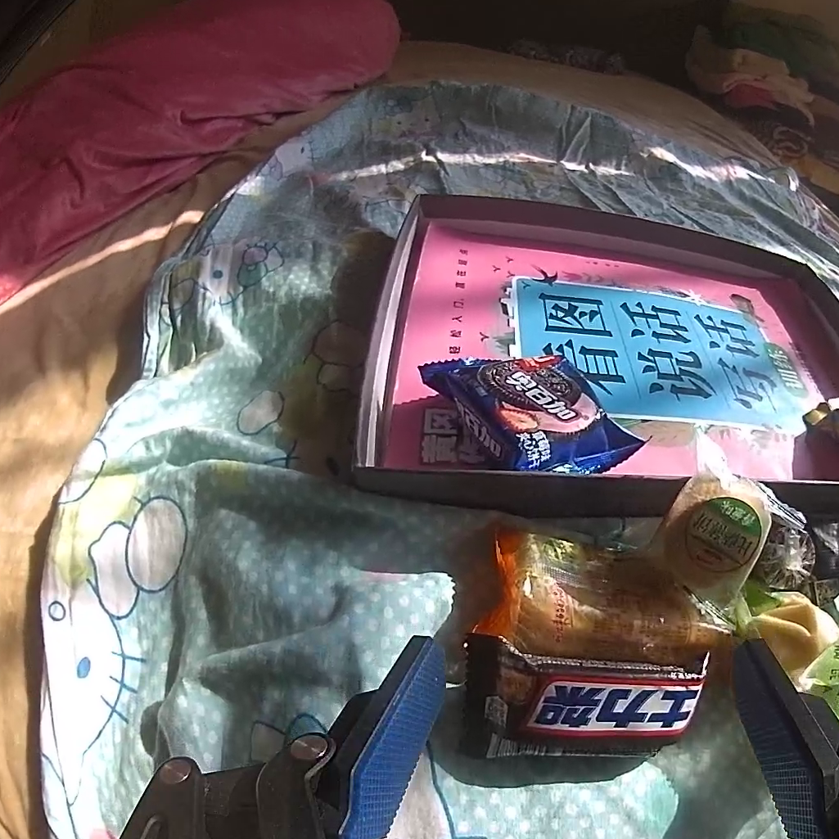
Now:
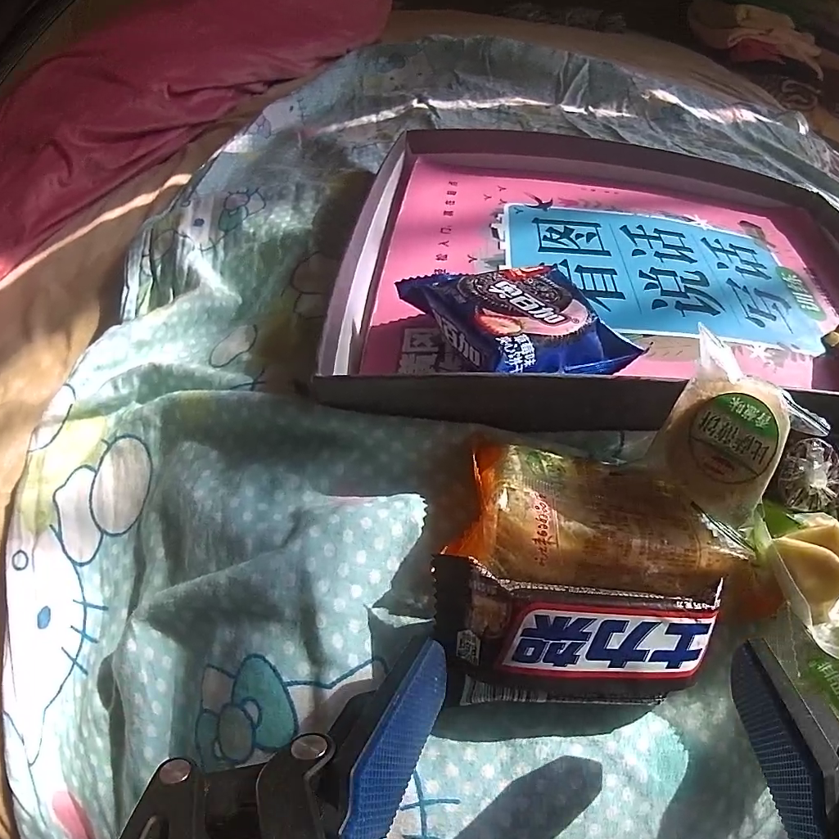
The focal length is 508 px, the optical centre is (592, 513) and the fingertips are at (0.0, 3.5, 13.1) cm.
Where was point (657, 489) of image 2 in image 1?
[654, 574]
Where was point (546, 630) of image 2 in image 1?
[564, 698]
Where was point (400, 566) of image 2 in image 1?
[434, 639]
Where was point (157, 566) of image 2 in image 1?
[199, 627]
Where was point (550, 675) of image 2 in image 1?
[566, 734]
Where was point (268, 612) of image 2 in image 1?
[317, 678]
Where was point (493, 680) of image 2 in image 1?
[517, 738]
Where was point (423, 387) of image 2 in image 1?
[452, 481]
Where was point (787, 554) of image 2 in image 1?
[764, 629]
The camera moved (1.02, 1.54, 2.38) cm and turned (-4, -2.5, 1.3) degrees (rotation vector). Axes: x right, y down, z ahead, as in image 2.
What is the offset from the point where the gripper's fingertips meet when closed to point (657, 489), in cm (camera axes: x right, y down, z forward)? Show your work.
In image 1: (654, 574)
Lens distortion: small
With the camera's turn undone = (654, 574) rotated by (4, 2.5, -1.3) degrees = (677, 537)
Disparity in y = 537 - 489 = 48 px
Pixels from centre = 537 - 513 = 24 px
Depth = (focal length · move down - pixels from centre · move ahead) / disparity = (508 · 1.54 - 24 · 2.38) / 48 = (782.32 - 57.12) / 48 = 725.2 / 48 = 15.1 cm
Right of the camera = (x - centre x) · depth / focal length = (657 - 592) · 15.1 / 508 = 1.9 cm
Down from the camera = (y - centre y) · depth / focal length = (489 - 513) · 15.1 / 508 = -0.7 cm
From the fingertips = (right, down, depth) - fingertips = (1.9, -0.7, 15.1) - (0.0, 3.5, 13.1) = (1.9, -4.2, 2.0) cm
If I closed now, would that point be between the fingertips? no
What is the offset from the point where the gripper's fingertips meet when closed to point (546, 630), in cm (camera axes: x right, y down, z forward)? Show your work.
In image 1: (564, 698)
Lens distortion: small
With the camera's turn undone = (564, 698) rotated by (4, 2.5, -1.3) degrees = (590, 659)
Disparity in x = 590 - 546 = 44 px
Pixels from centre = 590 - 592 = -2 px
Depth = (focal length · move right - pixels from centre · move ahead) / disparity = (508 · 1.02 - (-2) · 2.38) / 44 = (518.16 - (-4.76)) / 44 = 522.92 / 44 = 11.9 cm
Right of the camera = (x - centre x) · depth / focal length = (546 - 592) · 11.9 / 508 = -1.1 cm
Down from the camera = (y - centre y) · depth / focal length = (630 - 513) · 11.9 / 508 = 2.7 cm
From the fingertips = (right, down, depth) - fingertips = (-1.1, 2.7, 11.9) - (0.0, 3.5, 13.1) = (-1.1, -0.8, -1.2) cm
If I closed now, would that point be between the fingertips? yes
